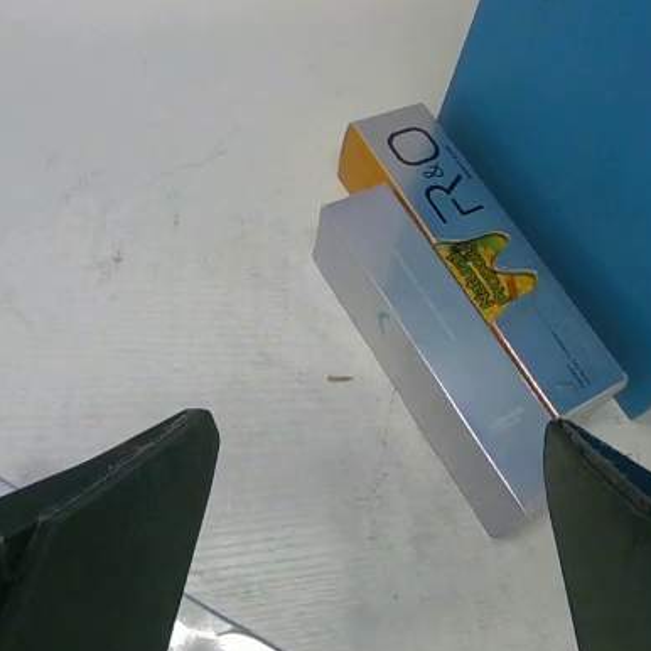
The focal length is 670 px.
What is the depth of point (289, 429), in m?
0.304
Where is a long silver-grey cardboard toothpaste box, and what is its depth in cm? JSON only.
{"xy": [483, 419], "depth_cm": 28.0}
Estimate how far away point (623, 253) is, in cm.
30.2
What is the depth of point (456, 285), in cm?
30.8
